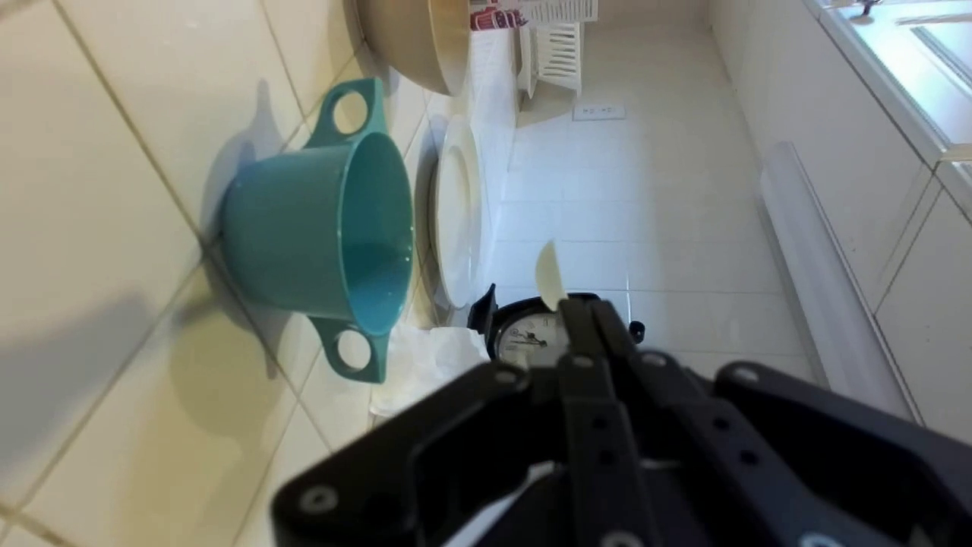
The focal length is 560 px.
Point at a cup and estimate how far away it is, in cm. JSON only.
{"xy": [297, 236], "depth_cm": 22.4}
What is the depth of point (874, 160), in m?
0.646
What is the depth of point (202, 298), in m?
0.230
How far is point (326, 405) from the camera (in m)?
0.342
